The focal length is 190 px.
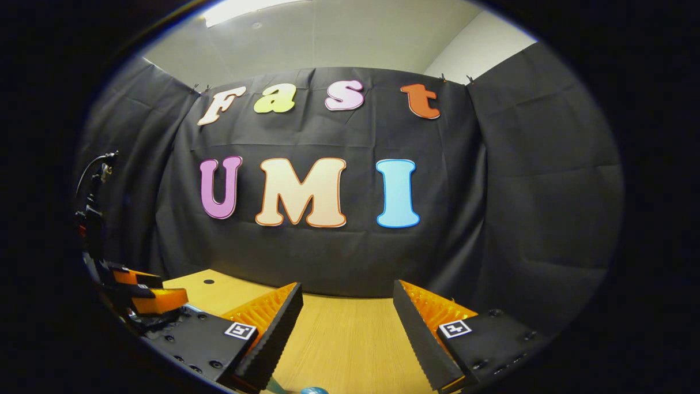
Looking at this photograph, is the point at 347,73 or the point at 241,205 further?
the point at 347,73

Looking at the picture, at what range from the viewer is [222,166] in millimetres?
717

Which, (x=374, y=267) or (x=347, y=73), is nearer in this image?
(x=374, y=267)

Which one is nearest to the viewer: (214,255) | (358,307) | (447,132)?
(358,307)

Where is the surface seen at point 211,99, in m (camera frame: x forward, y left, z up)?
(0.809, 0.927, 0.756)

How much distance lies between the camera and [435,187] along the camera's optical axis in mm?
752

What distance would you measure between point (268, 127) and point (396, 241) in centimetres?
83.0

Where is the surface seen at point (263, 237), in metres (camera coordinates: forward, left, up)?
(0.703, 0.366, -0.193)

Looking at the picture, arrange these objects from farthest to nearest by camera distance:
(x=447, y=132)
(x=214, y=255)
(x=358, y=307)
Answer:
(x=447, y=132) > (x=214, y=255) > (x=358, y=307)

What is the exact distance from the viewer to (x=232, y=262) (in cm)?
67.6

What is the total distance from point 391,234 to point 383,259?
0.122 m

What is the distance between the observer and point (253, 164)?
73.4cm

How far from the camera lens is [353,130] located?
0.801m

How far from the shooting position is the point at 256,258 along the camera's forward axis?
0.689 m

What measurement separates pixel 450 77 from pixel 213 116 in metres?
1.940

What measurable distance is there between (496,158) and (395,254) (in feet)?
2.430

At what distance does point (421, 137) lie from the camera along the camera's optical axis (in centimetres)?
79.4

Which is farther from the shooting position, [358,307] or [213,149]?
[213,149]

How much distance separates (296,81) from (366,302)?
1311mm

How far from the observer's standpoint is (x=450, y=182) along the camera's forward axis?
2.471 feet

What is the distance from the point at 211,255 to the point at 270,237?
365mm

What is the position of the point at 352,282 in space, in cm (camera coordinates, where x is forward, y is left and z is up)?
(69.6, -0.9, -40.5)

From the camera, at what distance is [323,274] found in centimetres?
69.9
